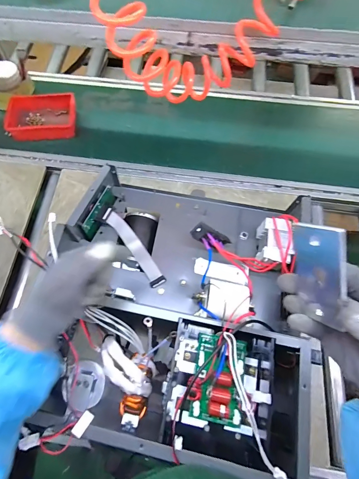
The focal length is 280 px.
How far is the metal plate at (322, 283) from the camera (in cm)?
24.1
